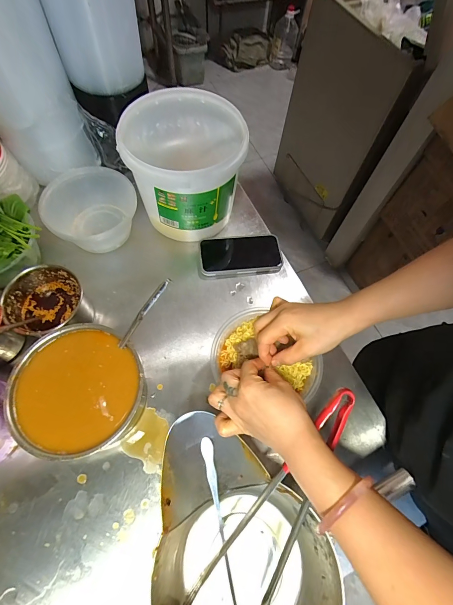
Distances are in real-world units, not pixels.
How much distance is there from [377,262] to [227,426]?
1213 millimetres

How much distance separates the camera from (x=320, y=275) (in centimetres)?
156.7

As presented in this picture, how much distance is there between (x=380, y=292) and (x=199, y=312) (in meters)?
0.326

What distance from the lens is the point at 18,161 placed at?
63.9 centimetres

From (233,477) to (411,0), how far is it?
1732mm

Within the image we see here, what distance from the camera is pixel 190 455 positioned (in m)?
0.409

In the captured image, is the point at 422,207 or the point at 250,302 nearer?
the point at 250,302

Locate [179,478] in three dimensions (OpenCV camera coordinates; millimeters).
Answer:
(-62, 231, 399)

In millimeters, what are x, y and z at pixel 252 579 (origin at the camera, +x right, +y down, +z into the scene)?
(35, 373, 409)

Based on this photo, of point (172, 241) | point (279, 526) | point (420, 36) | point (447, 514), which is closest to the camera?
point (447, 514)

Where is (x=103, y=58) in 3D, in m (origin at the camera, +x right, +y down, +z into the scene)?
(-0.231, -0.458, 0.568)

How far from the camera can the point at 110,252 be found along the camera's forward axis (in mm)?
619

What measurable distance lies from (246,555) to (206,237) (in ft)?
1.766

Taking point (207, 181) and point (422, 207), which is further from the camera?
point (422, 207)

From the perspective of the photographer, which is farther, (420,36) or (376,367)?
(420,36)

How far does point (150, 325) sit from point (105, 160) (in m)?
0.412

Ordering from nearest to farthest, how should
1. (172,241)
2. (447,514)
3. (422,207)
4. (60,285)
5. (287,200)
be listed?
1. (447,514)
2. (60,285)
3. (172,241)
4. (422,207)
5. (287,200)

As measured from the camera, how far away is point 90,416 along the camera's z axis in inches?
15.72

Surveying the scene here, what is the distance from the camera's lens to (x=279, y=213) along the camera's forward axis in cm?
174.5

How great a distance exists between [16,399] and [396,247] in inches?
50.46

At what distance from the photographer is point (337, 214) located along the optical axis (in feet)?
4.678

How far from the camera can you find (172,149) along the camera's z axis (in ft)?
2.086

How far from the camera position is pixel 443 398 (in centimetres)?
34.0
